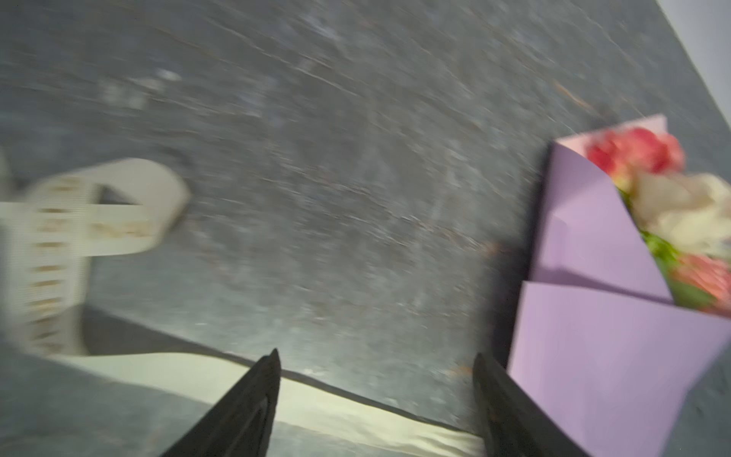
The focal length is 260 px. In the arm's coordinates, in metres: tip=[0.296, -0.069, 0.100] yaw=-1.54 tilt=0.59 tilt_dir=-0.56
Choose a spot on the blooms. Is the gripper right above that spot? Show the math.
Blooms: pixel (672, 206)
Where the gripper would land: (322, 305)
Offset right in the picture ≈ 0.263 m
Offset up in the picture ≈ 0.066 m
Picture right, in the arm's axes = (cos(yaw), sin(yaw)) = (cos(-1.54), sin(-1.54)) = (0.031, -1.000)
Picture up, in the arm's axes = (-sin(yaw), cos(yaw)) = (1.000, 0.031)
Move = offset right · picture right + offset up · picture up = 0.263 · (0.031, -1.000) + 0.066 · (1.000, 0.031) = (0.074, -0.261) m
Target = tip + move = (0.296, -0.069) + (0.074, -0.261) = (0.370, -0.330) m
Distance to move = √(0.074² + (-0.261)²) = 0.271 m
Lined up (within 0.02 m)? 0.271 ≥ 0.02, so no
